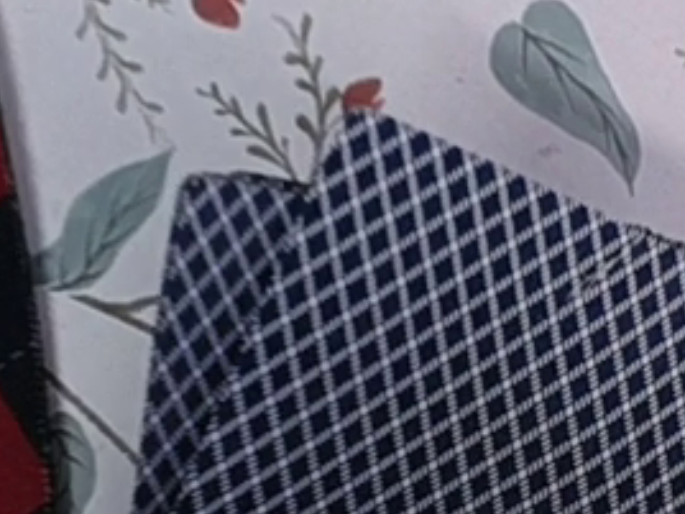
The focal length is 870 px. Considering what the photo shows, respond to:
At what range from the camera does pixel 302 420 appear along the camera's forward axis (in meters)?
0.099

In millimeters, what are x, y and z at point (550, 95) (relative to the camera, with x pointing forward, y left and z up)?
(132, -33, 25)

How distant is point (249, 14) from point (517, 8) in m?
0.043

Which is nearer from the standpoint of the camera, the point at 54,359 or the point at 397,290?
the point at 397,290

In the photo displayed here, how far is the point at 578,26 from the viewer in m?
0.134

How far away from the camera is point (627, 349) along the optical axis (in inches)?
4.04

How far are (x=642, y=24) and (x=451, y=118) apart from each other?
37mm

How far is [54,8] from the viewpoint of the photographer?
130mm

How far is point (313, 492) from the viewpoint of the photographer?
98 mm

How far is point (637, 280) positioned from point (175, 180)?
6.8cm

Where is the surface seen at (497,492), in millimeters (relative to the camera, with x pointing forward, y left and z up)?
(100, -18, -28)

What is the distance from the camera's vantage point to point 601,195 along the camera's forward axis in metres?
0.131

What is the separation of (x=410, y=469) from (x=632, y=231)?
0.039 metres

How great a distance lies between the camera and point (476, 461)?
0.100 metres

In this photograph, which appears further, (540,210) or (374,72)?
(374,72)

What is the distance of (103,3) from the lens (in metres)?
0.131

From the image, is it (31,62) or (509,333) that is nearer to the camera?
(509,333)

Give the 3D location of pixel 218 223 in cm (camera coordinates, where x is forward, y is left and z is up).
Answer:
(10.2, 1.5, 0.4)

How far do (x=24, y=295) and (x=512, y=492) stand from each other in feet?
0.246

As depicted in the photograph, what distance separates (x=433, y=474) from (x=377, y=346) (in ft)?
0.054

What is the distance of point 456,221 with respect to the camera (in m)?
0.102
